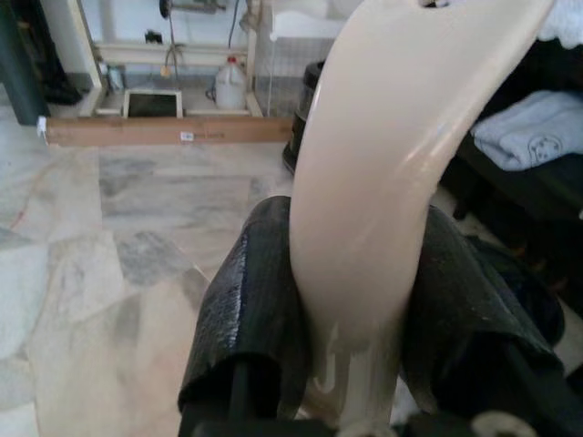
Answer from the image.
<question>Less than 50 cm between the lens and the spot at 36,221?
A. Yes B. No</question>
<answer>B. No</answer>
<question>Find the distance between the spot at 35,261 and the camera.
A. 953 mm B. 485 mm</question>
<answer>A. 953 mm</answer>
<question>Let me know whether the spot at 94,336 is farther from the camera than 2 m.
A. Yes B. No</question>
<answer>B. No</answer>
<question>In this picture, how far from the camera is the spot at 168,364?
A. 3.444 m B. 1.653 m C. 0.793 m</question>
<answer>C. 0.793 m</answer>
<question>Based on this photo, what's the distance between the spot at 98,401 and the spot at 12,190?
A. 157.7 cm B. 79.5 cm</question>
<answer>B. 79.5 cm</answer>
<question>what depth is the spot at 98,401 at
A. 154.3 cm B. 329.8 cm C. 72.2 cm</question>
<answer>C. 72.2 cm</answer>
